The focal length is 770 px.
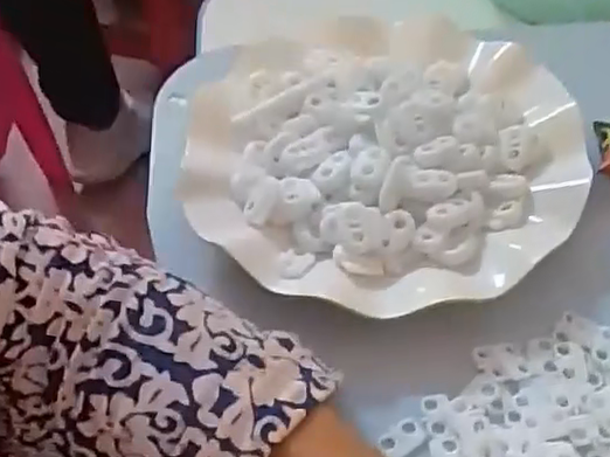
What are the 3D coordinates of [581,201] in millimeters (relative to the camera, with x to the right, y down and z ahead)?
(124, -12, 335)

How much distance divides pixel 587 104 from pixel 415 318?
220 millimetres

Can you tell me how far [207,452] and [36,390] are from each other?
0.068 m

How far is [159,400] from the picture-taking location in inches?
9.81

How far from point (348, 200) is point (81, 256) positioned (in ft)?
0.385

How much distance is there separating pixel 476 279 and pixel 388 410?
6.6cm

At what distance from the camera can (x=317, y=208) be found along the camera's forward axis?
33.9 centimetres

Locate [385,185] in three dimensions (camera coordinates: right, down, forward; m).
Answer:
(0.035, -0.019, 0.335)

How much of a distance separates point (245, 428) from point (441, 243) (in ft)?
0.414

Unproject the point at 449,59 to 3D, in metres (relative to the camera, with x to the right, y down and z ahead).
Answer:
(0.074, -0.087, 0.392)

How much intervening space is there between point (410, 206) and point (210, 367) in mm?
124

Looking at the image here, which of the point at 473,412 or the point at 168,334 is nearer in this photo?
the point at 168,334

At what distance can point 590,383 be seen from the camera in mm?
296

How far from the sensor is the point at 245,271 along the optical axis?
1.050 feet

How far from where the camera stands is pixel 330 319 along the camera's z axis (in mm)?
310

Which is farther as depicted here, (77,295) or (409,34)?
(409,34)

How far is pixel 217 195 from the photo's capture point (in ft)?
1.152

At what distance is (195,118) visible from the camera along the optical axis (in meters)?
0.393

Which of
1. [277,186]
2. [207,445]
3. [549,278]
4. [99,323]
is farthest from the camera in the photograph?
[277,186]

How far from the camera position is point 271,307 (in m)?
0.322

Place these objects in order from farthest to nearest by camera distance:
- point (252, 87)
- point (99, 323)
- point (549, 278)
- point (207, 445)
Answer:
point (252, 87) > point (549, 278) > point (99, 323) > point (207, 445)

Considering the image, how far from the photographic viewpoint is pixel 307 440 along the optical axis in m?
0.238
